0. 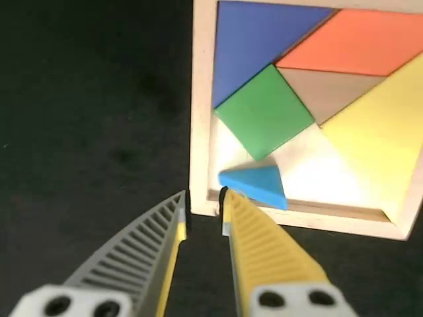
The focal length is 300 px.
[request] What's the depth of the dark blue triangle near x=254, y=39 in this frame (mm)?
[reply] about 139 millimeters
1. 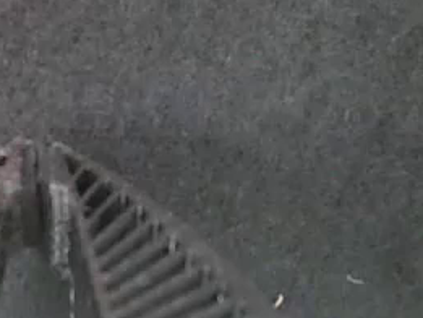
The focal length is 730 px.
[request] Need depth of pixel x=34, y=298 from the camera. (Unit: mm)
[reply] about 138 millimeters
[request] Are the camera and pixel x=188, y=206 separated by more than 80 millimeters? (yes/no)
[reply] yes
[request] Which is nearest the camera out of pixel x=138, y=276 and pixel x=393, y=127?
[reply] pixel x=138, y=276
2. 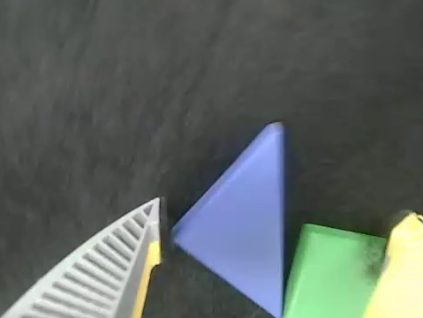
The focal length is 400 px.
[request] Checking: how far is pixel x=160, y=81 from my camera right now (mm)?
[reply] about 111 millimeters
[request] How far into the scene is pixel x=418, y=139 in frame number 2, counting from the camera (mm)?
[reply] about 122 millimeters
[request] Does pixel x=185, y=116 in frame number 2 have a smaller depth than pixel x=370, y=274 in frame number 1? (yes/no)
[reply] yes
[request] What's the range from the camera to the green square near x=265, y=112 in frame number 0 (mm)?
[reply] about 151 millimeters
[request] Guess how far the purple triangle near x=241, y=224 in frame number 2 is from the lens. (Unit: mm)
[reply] about 116 millimeters
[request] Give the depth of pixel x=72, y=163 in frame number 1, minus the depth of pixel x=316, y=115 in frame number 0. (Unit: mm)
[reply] -28 millimeters
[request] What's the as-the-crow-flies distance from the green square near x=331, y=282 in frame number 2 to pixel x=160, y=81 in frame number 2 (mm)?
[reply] about 82 millimeters
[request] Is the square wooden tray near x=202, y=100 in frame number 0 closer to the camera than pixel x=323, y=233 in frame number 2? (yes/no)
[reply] no
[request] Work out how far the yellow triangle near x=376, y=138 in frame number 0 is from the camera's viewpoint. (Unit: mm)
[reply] about 151 millimeters
